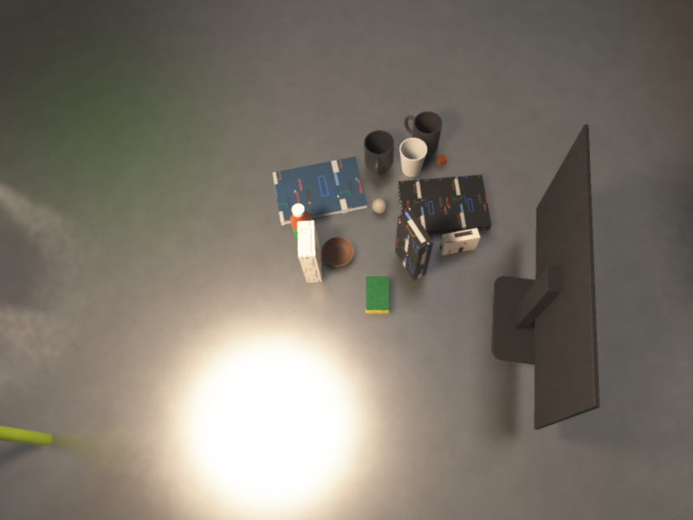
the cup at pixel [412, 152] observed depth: 1.5 m
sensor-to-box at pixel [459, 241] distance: 1.3 m
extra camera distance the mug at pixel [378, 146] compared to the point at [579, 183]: 0.5 m
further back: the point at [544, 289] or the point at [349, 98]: the point at [349, 98]
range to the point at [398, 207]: 1.5 m
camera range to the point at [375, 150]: 1.5 m
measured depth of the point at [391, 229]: 1.4 m
